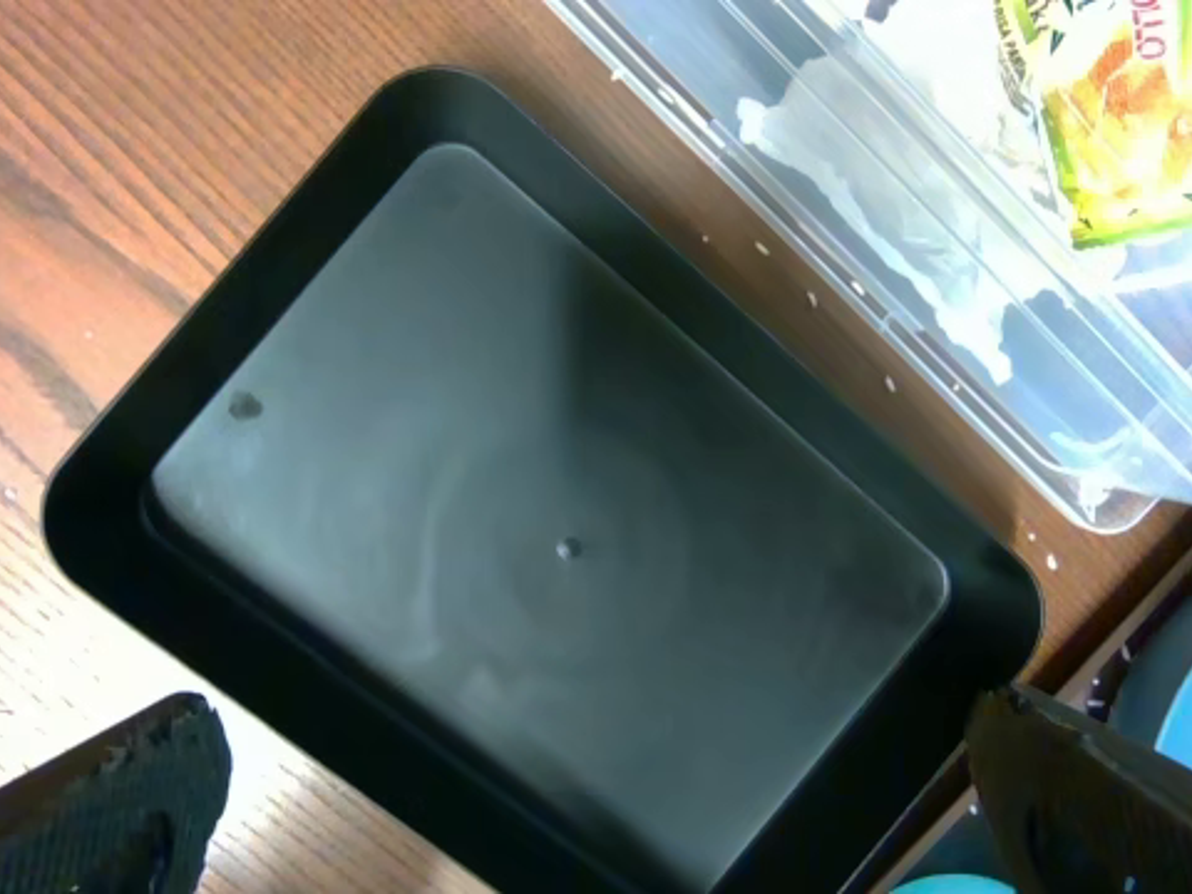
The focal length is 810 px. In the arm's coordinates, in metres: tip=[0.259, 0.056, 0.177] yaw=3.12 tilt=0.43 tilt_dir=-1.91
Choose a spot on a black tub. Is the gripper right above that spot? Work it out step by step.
Black tub: pixel (473, 495)
Where the gripper would land: (513, 518)
Error right in the picture ~ -0.013 m
Error up in the picture ~ 0.008 m
Picture right, in the arm's axes = (cos(yaw), sin(yaw)) = (cos(3.12), sin(3.12)) = (-1.000, 0.022)
Picture up, in the arm's axes = (-sin(yaw), cos(yaw)) = (-0.022, -1.000)
Move = error right * picture right + error up * picture up = -0.013 * (-1.000, 0.022) + 0.008 * (-0.022, -1.000) = (0.013, -0.008) m
New position = tip + move = (0.259, 0.056) + (0.013, -0.008) = (0.272, 0.048) m
Length of the move = sqrt(0.013**2 + (-0.008)**2) = 0.015 m
Lined up (within 0.02 m)? 0.015 < 0.02, so yes
